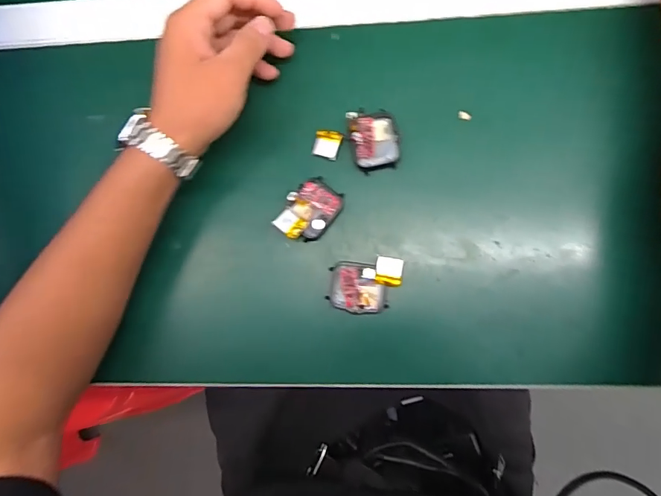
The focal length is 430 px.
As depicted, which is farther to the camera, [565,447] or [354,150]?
[565,447]

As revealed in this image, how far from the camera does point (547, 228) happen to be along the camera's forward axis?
1.086ft

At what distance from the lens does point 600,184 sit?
0.322 meters

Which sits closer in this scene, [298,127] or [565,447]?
[298,127]

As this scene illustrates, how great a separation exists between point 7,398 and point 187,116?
214mm

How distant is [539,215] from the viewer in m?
0.332

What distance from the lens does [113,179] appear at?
286 mm

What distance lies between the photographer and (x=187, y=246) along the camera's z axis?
358 mm

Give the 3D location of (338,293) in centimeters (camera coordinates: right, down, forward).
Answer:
(0.6, 3.5, 33.5)

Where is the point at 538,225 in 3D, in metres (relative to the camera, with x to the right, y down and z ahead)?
(0.161, -0.018, 0.332)

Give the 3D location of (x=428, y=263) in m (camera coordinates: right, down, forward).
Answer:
(0.078, 0.012, 0.341)

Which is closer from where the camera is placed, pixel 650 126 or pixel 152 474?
pixel 650 126

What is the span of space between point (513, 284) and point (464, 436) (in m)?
0.190

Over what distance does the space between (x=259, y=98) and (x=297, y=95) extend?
0.032 metres

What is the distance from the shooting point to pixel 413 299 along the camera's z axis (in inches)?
13.53

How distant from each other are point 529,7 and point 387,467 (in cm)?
40.4

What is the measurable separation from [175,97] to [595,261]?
324 mm

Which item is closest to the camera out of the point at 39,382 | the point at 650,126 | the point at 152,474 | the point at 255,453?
the point at 39,382

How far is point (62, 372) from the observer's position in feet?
0.976

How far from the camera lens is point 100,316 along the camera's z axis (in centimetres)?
31.4

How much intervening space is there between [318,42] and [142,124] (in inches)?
6.25

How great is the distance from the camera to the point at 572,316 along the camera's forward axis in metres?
0.322

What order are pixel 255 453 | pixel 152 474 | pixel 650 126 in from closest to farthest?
1. pixel 650 126
2. pixel 255 453
3. pixel 152 474
